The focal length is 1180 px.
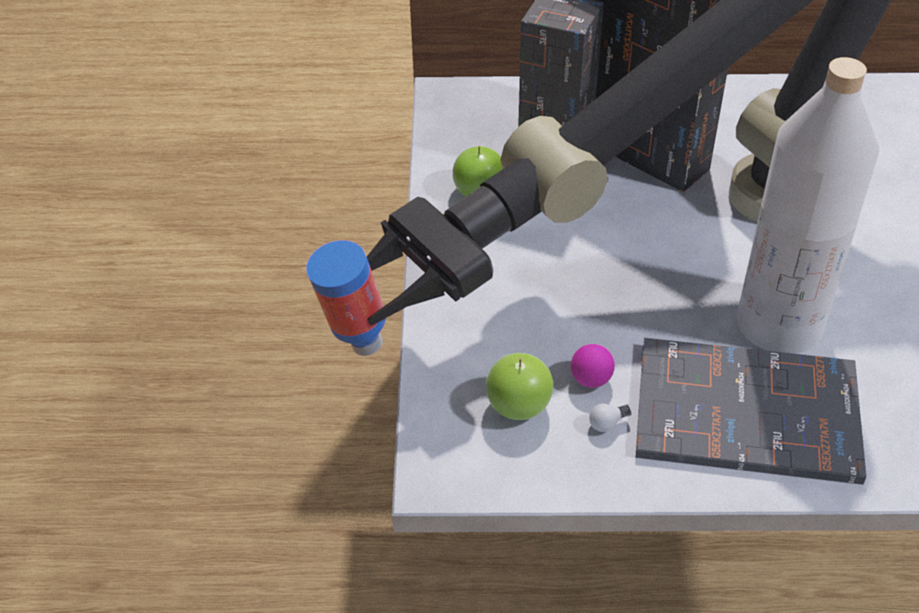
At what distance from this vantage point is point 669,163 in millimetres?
1339

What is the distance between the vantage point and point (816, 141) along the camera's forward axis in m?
1.01

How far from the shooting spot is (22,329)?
6.866 ft

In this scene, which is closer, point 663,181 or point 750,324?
point 750,324

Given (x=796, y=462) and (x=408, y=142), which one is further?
(x=408, y=142)

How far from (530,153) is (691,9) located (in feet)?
0.78

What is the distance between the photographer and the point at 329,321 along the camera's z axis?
3.545ft

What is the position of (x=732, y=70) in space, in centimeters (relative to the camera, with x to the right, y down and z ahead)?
(38.8, -33.5, 167.2)

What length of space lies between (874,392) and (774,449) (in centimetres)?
13.7

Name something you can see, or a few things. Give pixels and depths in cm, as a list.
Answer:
- box (558,58): 125.0 cm
- bottle (347,294): 103.7 cm

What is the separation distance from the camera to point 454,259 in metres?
1.08

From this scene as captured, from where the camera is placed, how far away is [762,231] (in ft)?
3.62

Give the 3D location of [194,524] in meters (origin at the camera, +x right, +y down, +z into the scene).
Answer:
(-0.406, 0.334, 1.805)

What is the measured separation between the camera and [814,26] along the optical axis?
1.21 metres

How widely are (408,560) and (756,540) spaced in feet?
1.72

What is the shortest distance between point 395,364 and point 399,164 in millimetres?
537

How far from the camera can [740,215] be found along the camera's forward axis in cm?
132.2

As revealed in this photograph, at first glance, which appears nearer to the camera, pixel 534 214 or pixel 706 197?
pixel 534 214
